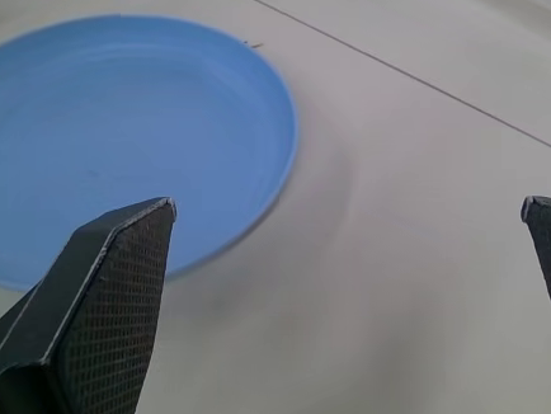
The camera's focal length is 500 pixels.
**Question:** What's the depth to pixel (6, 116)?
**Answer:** Approximately 28.3 centimeters.

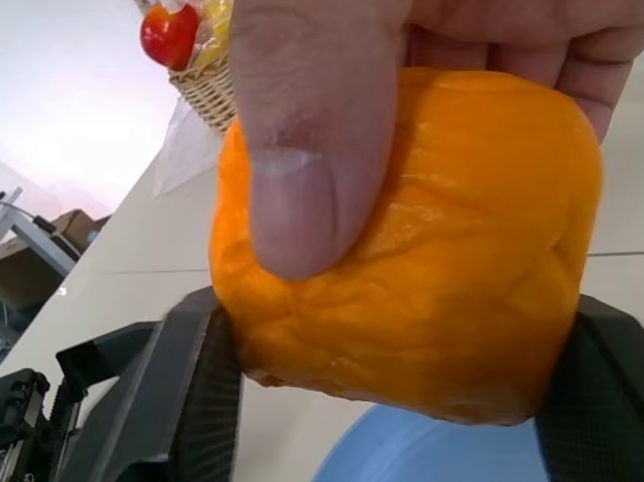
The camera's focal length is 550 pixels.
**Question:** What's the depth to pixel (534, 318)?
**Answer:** Approximately 7.3 centimeters.

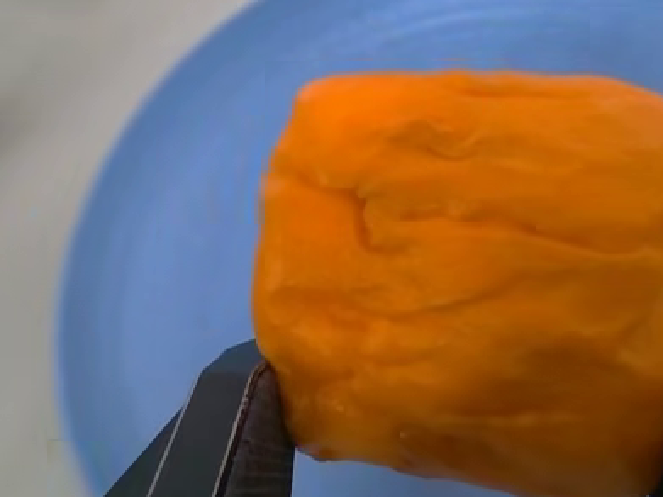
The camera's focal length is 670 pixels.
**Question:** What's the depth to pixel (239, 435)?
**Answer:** Approximately 7.0 centimeters.

